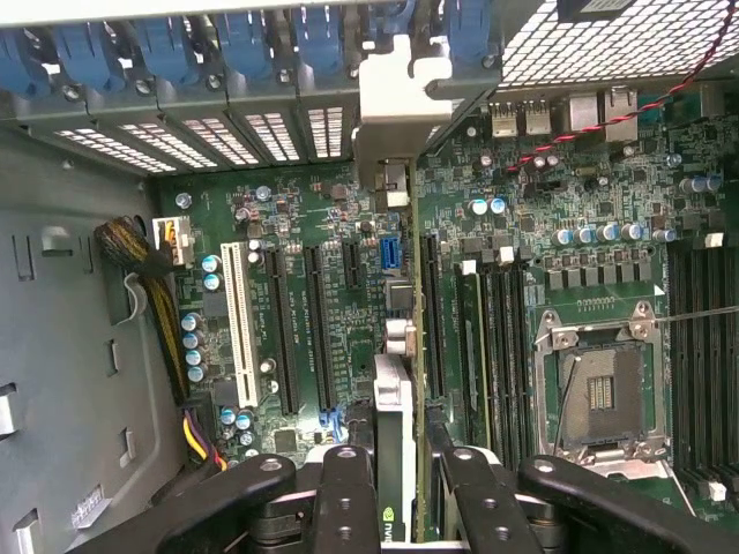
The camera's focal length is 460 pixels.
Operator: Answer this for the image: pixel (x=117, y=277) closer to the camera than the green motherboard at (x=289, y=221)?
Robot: yes
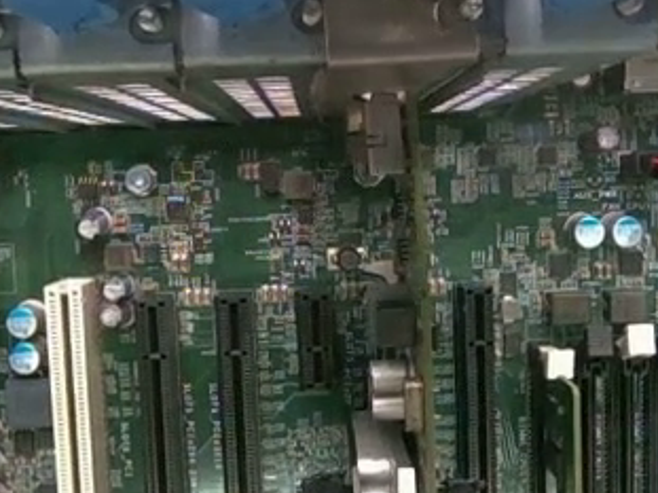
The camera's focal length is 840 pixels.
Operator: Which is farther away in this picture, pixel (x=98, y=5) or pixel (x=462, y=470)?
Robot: pixel (x=462, y=470)
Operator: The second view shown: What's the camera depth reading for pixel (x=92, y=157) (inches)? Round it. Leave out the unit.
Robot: 8
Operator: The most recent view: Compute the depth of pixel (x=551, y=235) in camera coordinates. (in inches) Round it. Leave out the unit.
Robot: 9
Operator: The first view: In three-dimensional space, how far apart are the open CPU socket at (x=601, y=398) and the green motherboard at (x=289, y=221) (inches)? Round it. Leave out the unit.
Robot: 8
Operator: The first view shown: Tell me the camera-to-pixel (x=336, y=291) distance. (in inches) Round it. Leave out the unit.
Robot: 10
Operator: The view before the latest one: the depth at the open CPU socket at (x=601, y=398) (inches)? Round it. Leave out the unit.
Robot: 10
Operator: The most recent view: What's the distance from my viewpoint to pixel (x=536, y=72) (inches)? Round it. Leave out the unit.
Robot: 5
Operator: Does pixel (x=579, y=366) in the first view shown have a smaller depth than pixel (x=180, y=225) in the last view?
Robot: no
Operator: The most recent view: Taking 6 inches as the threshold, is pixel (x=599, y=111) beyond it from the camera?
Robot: yes
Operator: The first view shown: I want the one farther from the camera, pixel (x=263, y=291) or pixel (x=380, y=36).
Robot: pixel (x=263, y=291)
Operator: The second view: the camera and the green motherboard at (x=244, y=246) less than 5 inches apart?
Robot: no
